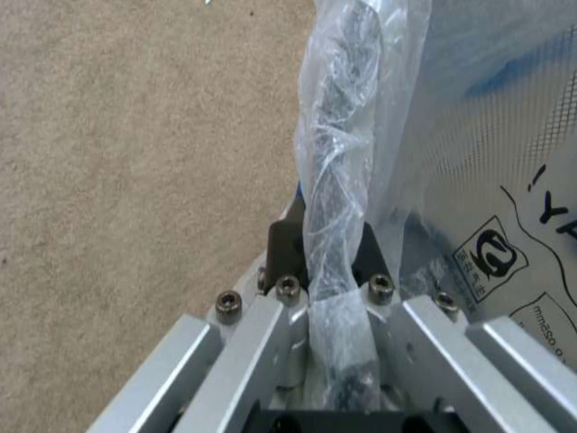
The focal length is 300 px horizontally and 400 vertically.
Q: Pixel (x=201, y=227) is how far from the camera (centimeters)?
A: 33.1 cm
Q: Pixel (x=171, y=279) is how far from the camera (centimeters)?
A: 31.1 cm
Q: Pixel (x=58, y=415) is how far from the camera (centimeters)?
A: 26.9 cm
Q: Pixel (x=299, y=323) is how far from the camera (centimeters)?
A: 9.5 cm
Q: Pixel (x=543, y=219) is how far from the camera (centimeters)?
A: 19.4 cm
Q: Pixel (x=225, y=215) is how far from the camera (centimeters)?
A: 33.7 cm
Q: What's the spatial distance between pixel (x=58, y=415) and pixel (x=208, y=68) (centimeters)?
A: 32.3 cm
